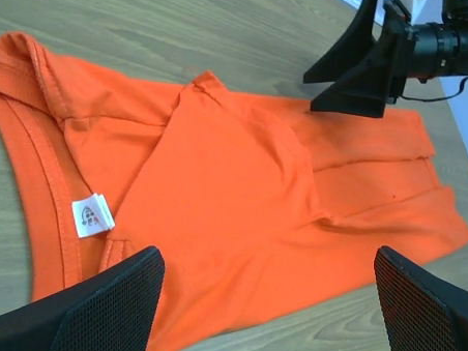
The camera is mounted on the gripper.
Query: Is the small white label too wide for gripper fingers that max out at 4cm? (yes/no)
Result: No.
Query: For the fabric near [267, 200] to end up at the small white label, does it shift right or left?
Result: Left.
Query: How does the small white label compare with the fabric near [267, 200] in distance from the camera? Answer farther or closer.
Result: Closer.
